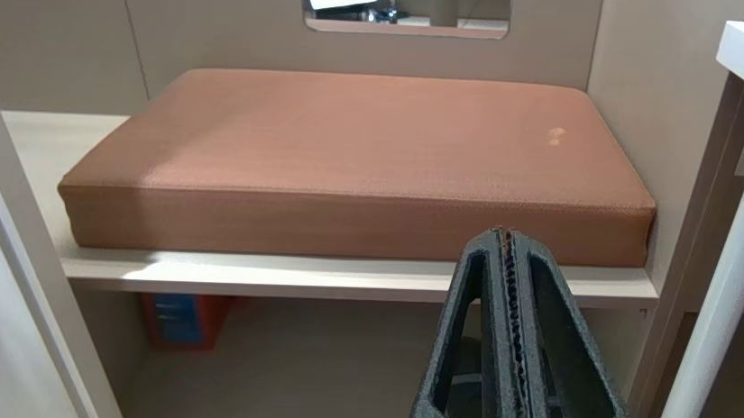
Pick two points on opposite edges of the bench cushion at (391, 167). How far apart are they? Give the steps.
Real span ≈ 67.8 cm
Edges: (86, 155), (638, 177)
Apparent span = √((638 - 86)² + (177 - 155)²) = 552 px
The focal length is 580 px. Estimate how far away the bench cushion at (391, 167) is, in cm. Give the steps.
Depth = focal length × real span / apparent span = 580 × 67.8 / 552 = 71.2 cm
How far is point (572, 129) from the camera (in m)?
0.836
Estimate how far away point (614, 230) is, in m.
0.681
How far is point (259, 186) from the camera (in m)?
0.658
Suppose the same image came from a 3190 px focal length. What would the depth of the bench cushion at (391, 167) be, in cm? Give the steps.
Depth = focal length × real span / apparent span = 3190 × 67.8 / 552 = 391.8 cm
